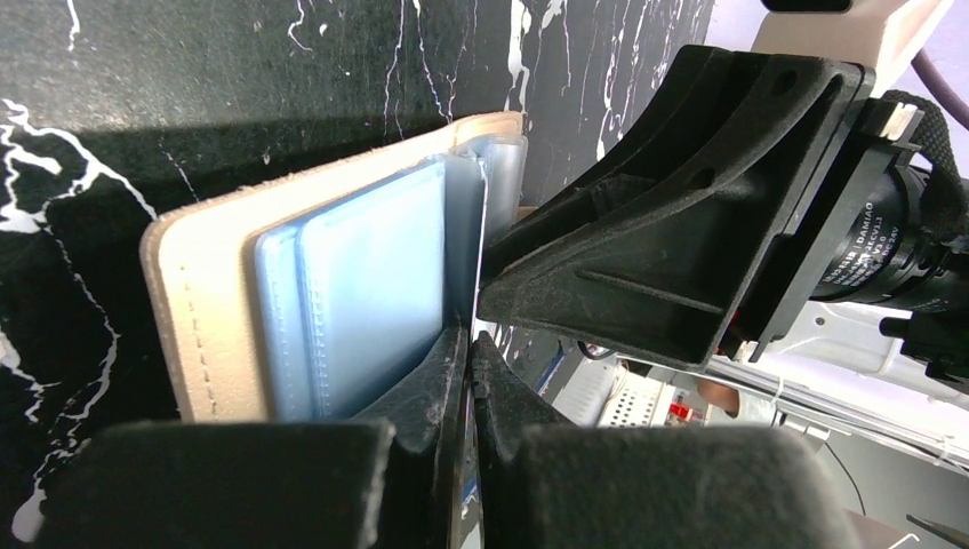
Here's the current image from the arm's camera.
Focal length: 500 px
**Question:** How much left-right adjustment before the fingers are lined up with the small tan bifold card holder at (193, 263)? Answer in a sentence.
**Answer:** Laterally, the small tan bifold card holder at (193, 263) lies away from the gripper tips by 4.0 cm left.

